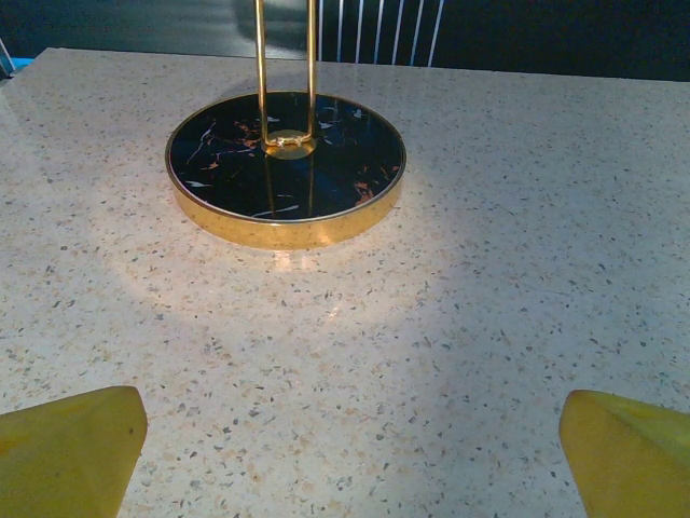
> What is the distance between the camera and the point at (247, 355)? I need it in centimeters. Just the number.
19.4
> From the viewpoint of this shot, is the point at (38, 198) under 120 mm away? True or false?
False
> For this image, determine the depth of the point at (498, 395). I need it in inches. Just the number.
7.4
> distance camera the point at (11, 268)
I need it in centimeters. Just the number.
22.0
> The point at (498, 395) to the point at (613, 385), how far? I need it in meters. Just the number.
0.057
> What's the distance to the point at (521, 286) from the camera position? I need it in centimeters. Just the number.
23.3
